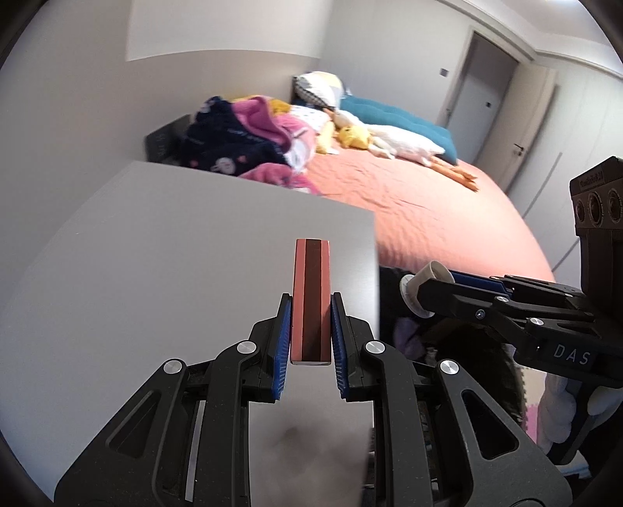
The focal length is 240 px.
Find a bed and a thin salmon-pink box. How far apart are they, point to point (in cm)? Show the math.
Bed: pixel (428, 218), depth ≈ 97.0 cm
Thin salmon-pink box: pixel (311, 300), depth ≈ 11.1 cm
Difference across the image ≈ 54.0 cm
Depth difference = 97.0 - 11.1 = 85.9 cm
Distance = sqrt(difference across the image^2 + depth difference^2) = sqrt(54.0^2 + 85.9^2) = 101.5 cm
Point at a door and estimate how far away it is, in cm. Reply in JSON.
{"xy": [483, 85], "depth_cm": 249.2}
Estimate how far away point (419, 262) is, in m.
0.819
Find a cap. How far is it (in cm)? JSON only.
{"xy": [421, 274], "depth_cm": 13.2}
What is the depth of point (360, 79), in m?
2.164
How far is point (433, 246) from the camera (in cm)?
84.9
